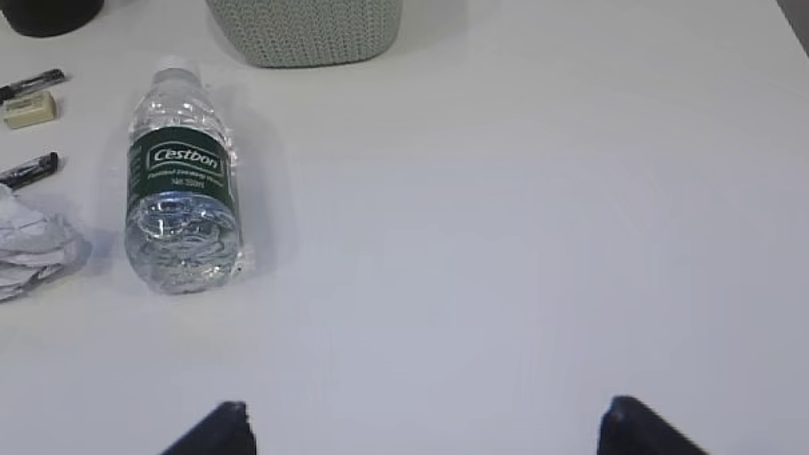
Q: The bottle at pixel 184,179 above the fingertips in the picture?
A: Yes.
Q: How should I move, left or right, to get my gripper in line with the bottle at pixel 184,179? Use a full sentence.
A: To grasp the bottle at pixel 184,179, the jaws have to slide left.
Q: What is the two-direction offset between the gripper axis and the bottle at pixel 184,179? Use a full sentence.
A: In gripper coordinates, pointing the fingers straight at the bottle at pixel 184,179 calls for a shift of 12.9 cm to the left and 2.8 cm down.
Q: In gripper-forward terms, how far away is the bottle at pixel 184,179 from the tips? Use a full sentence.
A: The forward offset of the bottle at pixel 184,179 from the gripper's fingertips along the tool axis is 26.3 cm.
